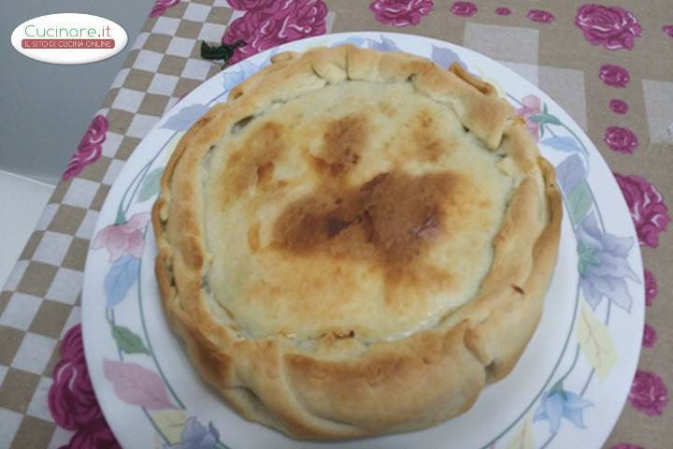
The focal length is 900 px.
1. Looking at the golden brown crust, how wide is it?
[A] 341 mm
[B] 79 mm
[C] 128 mm
[D] 209 mm
[D] 209 mm
2. Can you estimate how wide the savory pie actually is?
[A] 649 mm
[B] 379 mm
[C] 221 mm
[D] 129 mm
[C] 221 mm
3. i need the depth for the golden brown crust
[A] 445 mm
[B] 310 mm
[A] 445 mm
